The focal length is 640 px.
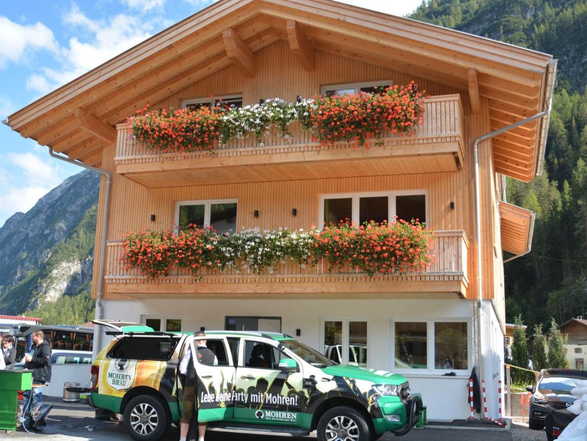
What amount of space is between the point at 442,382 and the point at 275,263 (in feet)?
16.0

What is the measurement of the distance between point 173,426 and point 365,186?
25.5 ft

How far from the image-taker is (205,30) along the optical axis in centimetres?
1751

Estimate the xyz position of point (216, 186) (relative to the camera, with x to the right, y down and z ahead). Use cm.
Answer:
(-223, -97, 1841)

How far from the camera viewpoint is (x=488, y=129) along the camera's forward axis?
54.0 feet

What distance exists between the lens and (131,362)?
1166 centimetres

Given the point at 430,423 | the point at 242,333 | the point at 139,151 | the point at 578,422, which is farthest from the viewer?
the point at 139,151

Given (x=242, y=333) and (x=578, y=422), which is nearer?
(x=578, y=422)

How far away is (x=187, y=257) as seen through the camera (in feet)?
53.9

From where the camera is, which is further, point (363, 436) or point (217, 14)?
point (217, 14)

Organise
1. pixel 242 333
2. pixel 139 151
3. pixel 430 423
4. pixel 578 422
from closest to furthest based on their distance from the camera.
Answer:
pixel 578 422, pixel 242 333, pixel 430 423, pixel 139 151

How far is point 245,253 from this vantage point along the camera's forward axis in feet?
52.6

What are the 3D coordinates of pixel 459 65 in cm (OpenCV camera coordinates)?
(402, -375, 1565)

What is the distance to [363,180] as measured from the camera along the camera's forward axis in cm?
1703

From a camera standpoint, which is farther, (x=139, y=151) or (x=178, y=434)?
(x=139, y=151)

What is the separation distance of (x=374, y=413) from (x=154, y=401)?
12.9ft

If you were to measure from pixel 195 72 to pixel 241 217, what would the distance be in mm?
4696

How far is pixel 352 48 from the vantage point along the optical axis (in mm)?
17336

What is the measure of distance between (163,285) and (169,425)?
19.2 feet

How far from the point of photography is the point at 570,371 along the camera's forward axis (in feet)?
58.7

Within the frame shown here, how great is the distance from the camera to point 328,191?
56.6ft

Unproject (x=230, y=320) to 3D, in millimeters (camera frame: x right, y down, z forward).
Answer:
(-1743, 2770, 17684)

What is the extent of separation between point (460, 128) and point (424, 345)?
5.32 metres
